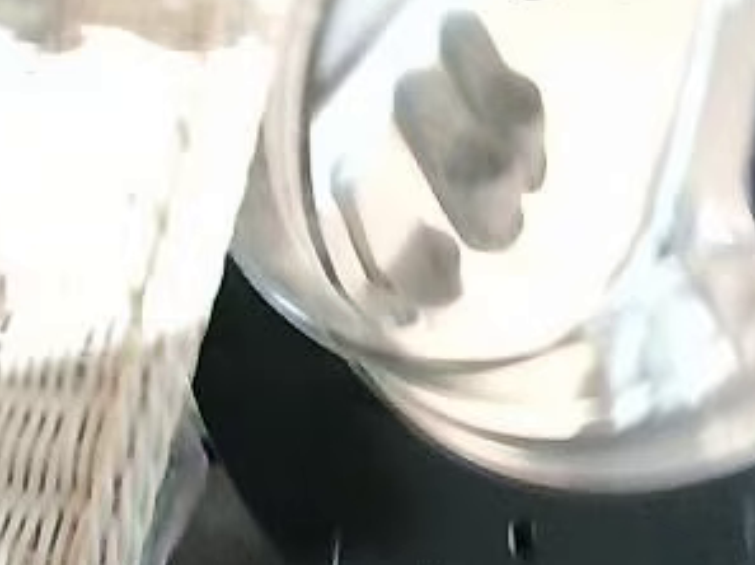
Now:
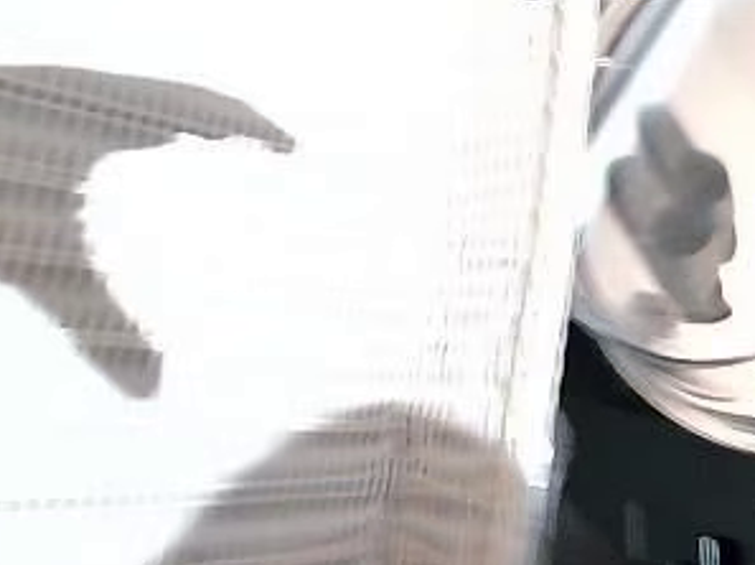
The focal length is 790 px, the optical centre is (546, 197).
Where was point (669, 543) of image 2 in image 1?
out of view
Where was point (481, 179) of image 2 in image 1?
[114, 73]
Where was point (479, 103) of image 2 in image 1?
out of view
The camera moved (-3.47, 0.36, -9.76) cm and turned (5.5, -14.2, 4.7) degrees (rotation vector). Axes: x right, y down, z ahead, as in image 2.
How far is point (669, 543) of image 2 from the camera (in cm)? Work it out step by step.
Match in image 1: out of view, so can't triangulate
Depth ≈ 36.6 cm
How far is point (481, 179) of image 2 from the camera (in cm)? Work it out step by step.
Match in image 1: (114, 73)
Lens distortion: small
Corrected for the turn = (114, 73) rotated by (-5.5, 14.2, -4.7) degrees = (340, 183)
Disparity in x = 340 - 481 = -141 px
Pixels from centre = 340 - 546 = -206 px
Depth = (focal length · move right - pixels from centre · move ahead) / disparity = (790 · (-3.47) - (-206) · (-9.76)) / (-141) = (-2741.3 - 2010.56) / (-141) = -4751.86 / (-141) = 33.7 cm
